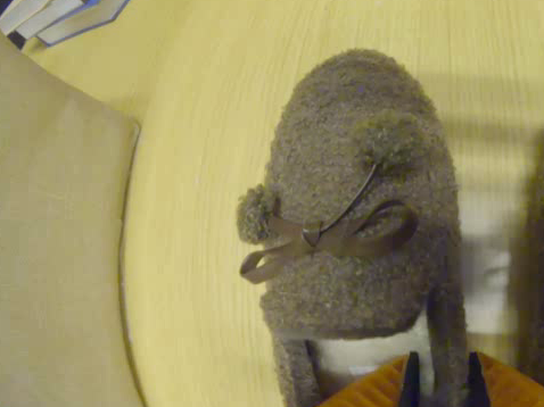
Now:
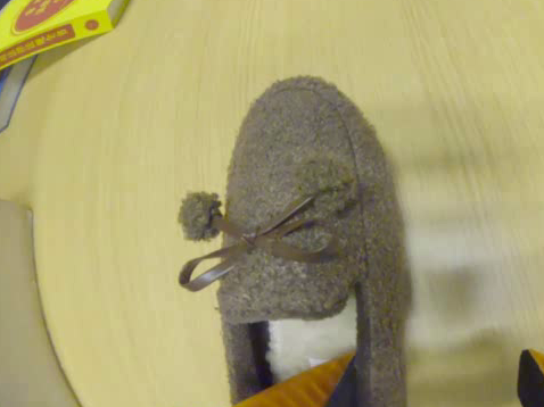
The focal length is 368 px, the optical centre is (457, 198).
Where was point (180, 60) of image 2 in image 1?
[408, 1]
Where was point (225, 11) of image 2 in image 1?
out of view
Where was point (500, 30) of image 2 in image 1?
out of view
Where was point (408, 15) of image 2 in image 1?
out of view
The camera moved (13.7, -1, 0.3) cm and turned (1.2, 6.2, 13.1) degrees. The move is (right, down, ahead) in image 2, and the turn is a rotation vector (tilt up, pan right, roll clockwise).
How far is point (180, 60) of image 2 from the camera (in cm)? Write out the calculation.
Match in image 1: (408, 1)
Lens distortion: too large to triangulate
Depth ≈ 21.7 cm
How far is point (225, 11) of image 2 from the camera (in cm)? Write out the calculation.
Match in image 1: out of view, so can't triangulate
Depth ≈ 23.7 cm
